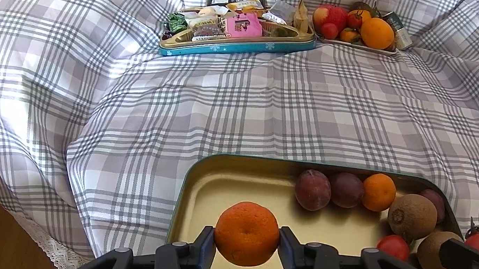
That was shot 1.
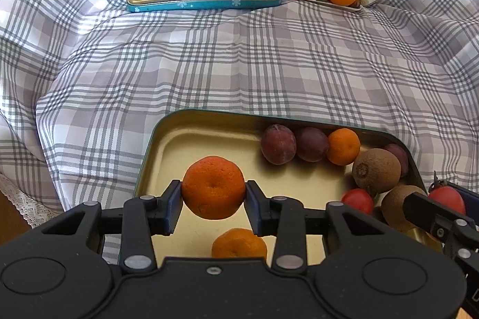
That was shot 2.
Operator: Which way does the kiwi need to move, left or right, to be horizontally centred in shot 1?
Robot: left
